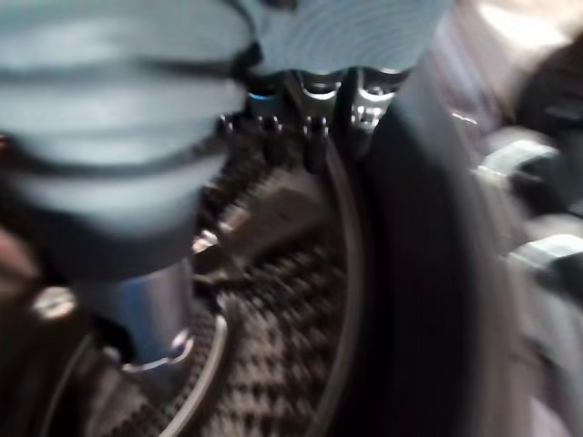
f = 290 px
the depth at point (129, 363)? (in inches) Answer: 3.9 in.
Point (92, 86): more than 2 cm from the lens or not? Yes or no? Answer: Yes.
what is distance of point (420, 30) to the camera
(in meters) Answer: 0.060 m.
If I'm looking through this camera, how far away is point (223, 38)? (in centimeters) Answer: 4.8 cm.
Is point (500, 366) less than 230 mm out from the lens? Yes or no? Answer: Yes.
